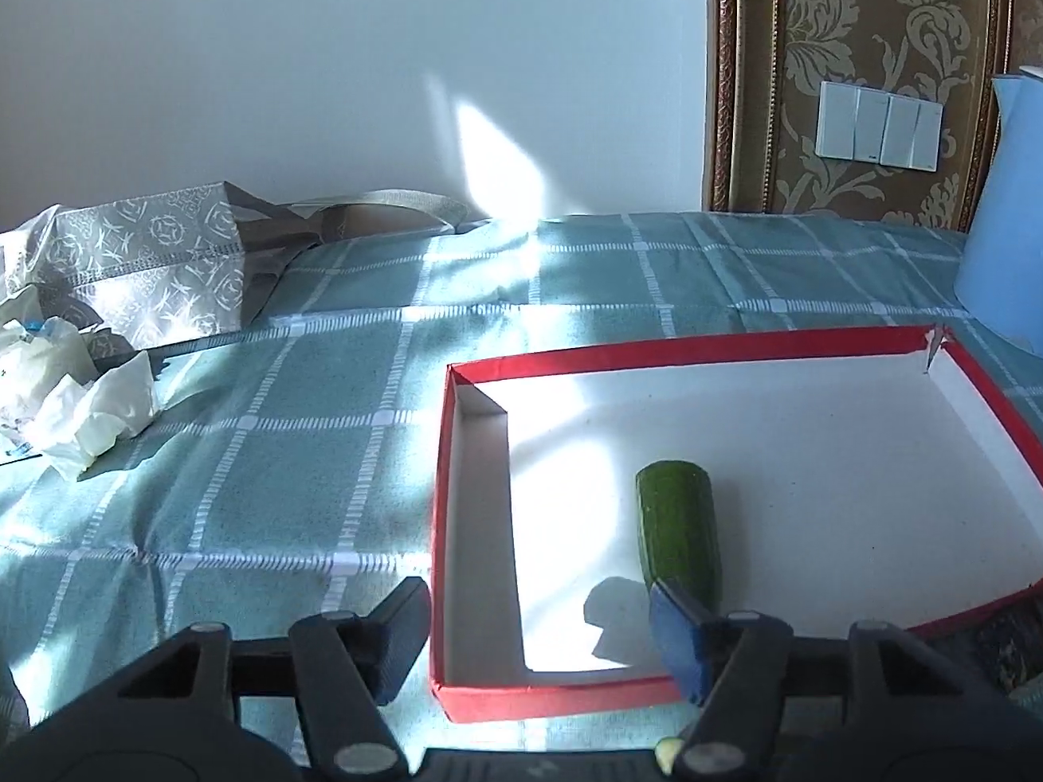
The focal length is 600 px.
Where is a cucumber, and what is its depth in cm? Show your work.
Location: (676, 501)
Edges: (639, 542), (716, 533)
Span in pixels = √((716 − 639)² + (542 − 533)²) = 78 px
Physical span ≈ 3.1 cm
Depth = focal length × physical span / span in pixels = 600 × 3.1 / 78 = 23.8 cm
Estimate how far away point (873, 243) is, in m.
0.485
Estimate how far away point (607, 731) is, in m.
0.200
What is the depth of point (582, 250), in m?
0.482
